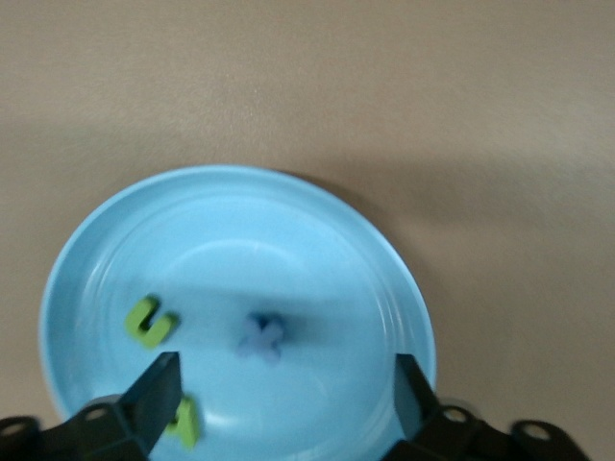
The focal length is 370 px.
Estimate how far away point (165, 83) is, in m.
0.186
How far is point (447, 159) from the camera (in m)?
0.185
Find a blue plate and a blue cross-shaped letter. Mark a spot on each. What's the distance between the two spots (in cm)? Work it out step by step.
Blue plate: pixel (317, 221), depth ≈ 18.5 cm
Blue cross-shaped letter: pixel (261, 336), depth ≈ 19.8 cm
Difference in the image plane ≈ 6.7 cm
Depth difference = 19.8 - 18.5 = 1.3 cm
Distance = √(difference in the image plane² + depth difference²) = √(6.7² + 1.3²) = 6.8 cm
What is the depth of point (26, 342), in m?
0.223
